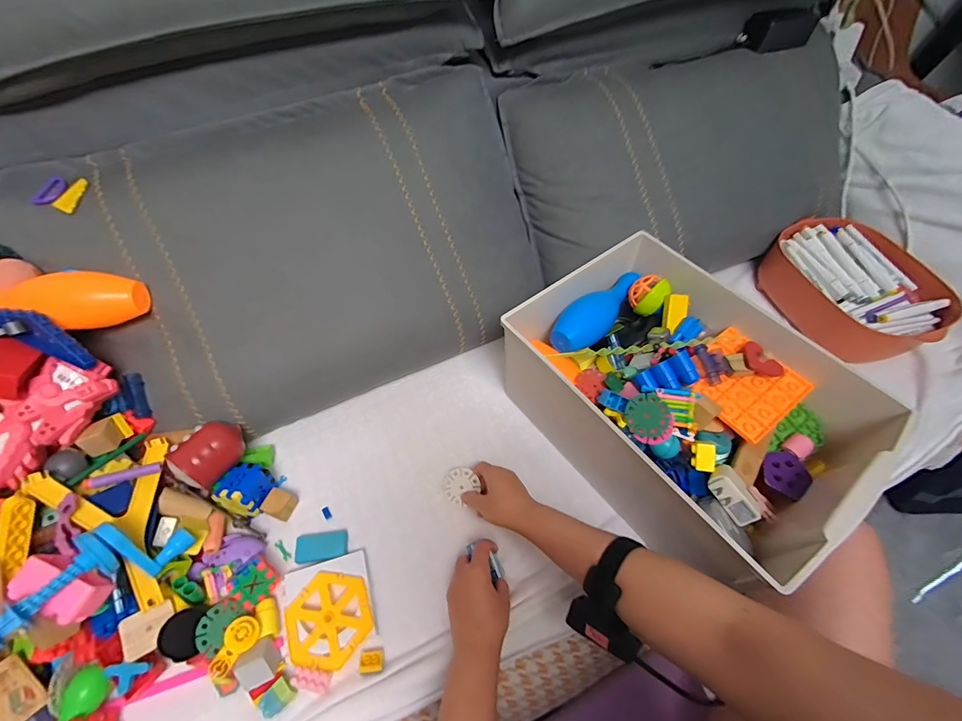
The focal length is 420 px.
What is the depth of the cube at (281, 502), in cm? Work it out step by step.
Endpoints: (266, 497), (294, 510)
True span ~ 4.1 cm
Span in the image = sqrt((294 - 266)**2 + (510 - 497)**2) = 31 px
Distance from the camera = focal length * true span / span in the image = 420 * 4.1 / 31 = 55.5 cm
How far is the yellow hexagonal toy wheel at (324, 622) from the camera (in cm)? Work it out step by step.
Endpoints: (329, 571), (329, 673)
True span ~ 11.6 cm
Span in the image = 673 - 571 = 102 px
Distance from the camera = focal length * true span / span in the image = 420 * 11.6 / 102 = 47.8 cm
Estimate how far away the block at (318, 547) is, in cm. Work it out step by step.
Endpoints: (294, 551), (348, 545)
True span ~ 6.9 cm
Span in the image = sqrt((348 - 294)**2 + (551 - 545)**2) = 54 px
Distance from the camera = focal length * true span / span in the image = 420 * 6.9 / 54 = 53.7 cm
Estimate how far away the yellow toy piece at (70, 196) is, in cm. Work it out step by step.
Endpoints: (88, 181), (58, 211)
True span ~ 5.2 cm
Span in the image = sqrt((88 - 58)**2 + (211 - 181)**2) = 42 px
Distance from the camera = focal length * true span / span in the image = 420 * 5.2 / 42 = 52.0 cm
